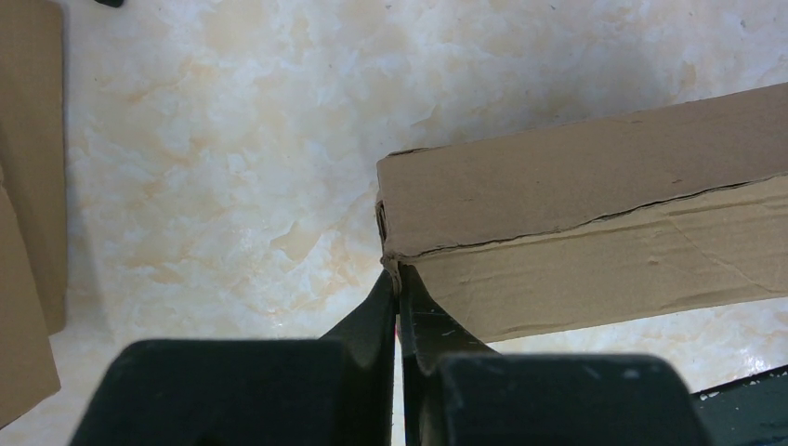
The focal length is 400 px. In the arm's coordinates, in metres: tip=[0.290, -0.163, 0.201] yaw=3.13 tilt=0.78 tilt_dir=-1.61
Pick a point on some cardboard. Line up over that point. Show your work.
Cardboard: pixel (595, 222)
Spot straight below the gripper: (393, 227)
Gap right in the image ~ 0.071 m
Gap up in the image ~ 0.020 m
Image right, in the arm's axes = (cos(yaw), sin(yaw)) = (cos(3.13), sin(3.13)) = (-1.000, 0.012)
Image up, in the arm's axes = (-sin(yaw), cos(yaw)) = (-0.012, -1.000)
Move = gap right * image right + gap up * image up = 0.071 * (-1.000, 0.012) + 0.020 * (-0.012, -1.000) = (-0.071, -0.019) m
Target = tip + move = (0.290, -0.163) + (-0.071, -0.019) = (0.219, -0.182) m
Distance to move = sqrt((-0.071)**2 + (-0.019)**2) = 0.073 m
Lined up before moving (within 0.02 m)? 0.073 >= 0.02, so no
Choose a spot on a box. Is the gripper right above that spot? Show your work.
Box: pixel (31, 18)
Spot straight below the gripper: (393, 227)
Gap right in the image ~ -0.255 m
Gap up in the image ~ 0.150 m
Image right, in the arm's axes = (cos(yaw), sin(yaw)) = (cos(3.13), sin(3.13)) = (-1.000, 0.012)
Image up, in the arm's axes = (-sin(yaw), cos(yaw)) = (-0.012, -1.000)
Move = gap right * image right + gap up * image up = -0.255 * (-1.000, 0.012) + 0.150 * (-0.012, -1.000) = (0.253, -0.153) m
Target = tip + move = (0.290, -0.163) + (0.253, -0.153) = (0.543, -0.316) m
Distance to move = sqrt(0.253**2 + (-0.153)**2) = 0.296 m
Lined up (within 0.02 m)? 0.296 >= 0.02, so no
